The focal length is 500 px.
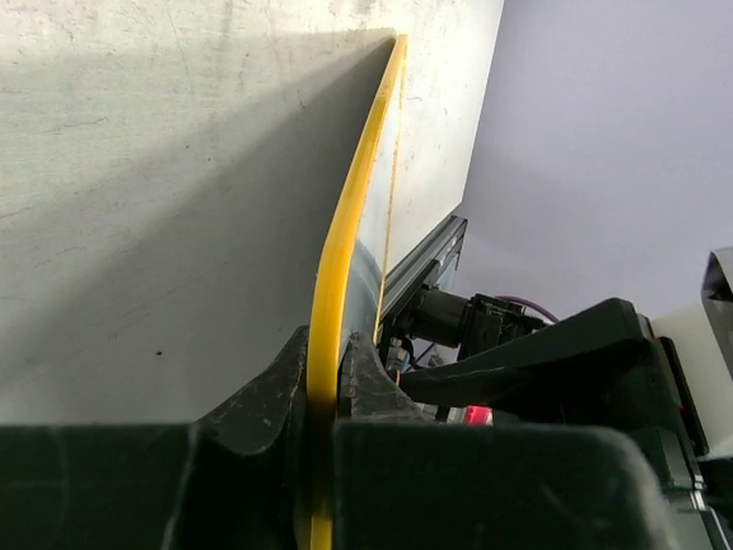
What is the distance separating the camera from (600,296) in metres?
0.81

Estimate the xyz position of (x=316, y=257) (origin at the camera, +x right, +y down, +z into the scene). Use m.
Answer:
(-0.030, -0.010, 0.299)

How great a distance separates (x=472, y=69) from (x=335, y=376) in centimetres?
55.2

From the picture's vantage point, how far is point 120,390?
6.55 inches

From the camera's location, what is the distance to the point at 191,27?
15.5 centimetres

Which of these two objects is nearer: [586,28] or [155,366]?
[155,366]

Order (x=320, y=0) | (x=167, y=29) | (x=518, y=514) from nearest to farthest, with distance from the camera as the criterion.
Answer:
(x=518, y=514) < (x=167, y=29) < (x=320, y=0)

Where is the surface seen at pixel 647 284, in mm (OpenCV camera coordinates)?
(431, 15, 776)

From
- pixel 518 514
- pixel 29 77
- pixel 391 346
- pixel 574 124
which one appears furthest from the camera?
pixel 574 124

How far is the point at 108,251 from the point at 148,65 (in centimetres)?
5.6

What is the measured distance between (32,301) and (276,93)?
0.421 feet

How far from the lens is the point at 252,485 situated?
4.9 cm

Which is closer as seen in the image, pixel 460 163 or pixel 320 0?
pixel 320 0

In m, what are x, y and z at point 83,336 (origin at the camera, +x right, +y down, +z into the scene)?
(-0.085, 0.019, 0.146)

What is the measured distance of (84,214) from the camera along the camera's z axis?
135 millimetres

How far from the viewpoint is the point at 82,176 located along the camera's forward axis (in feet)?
0.43

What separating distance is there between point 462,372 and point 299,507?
0.513 ft

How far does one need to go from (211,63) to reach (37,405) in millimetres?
120

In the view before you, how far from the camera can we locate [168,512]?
0.118ft

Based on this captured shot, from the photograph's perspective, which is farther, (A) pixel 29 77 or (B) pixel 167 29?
(B) pixel 167 29

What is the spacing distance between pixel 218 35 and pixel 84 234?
82 millimetres

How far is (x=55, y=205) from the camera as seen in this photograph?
126 millimetres

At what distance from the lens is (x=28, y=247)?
0.12 meters
